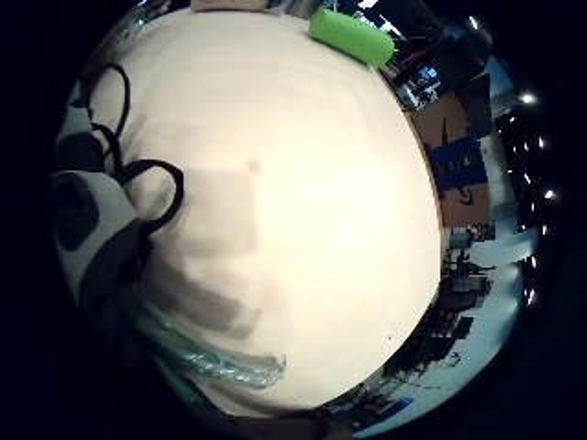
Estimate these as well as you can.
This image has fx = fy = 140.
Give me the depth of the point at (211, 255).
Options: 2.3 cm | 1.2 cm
2.3 cm
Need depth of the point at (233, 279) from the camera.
2.3 cm
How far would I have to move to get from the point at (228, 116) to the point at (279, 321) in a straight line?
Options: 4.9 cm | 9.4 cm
4.9 cm
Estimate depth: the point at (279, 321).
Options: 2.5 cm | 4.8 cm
2.5 cm
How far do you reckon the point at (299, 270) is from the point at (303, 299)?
0.7 cm
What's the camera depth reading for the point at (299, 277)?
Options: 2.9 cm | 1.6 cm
2.9 cm
